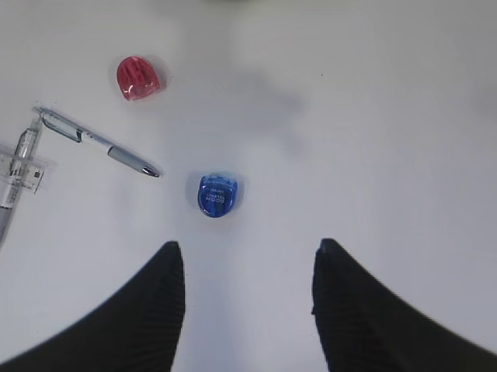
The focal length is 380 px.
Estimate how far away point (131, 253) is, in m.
0.391
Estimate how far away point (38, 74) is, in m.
0.408
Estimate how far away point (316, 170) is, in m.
0.385
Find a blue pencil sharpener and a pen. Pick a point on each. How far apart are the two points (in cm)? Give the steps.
Blue pencil sharpener: at (218, 189), depth ≈ 37.2 cm
Pen: at (54, 120), depth ≈ 39.6 cm
Difference across the image ≈ 18.4 cm
Depth difference = 39.6 - 37.2 = 2.4 cm
Straight-line distance = √(difference across the image² + depth difference²) = √(18.4² + 2.4²) = 18.6 cm
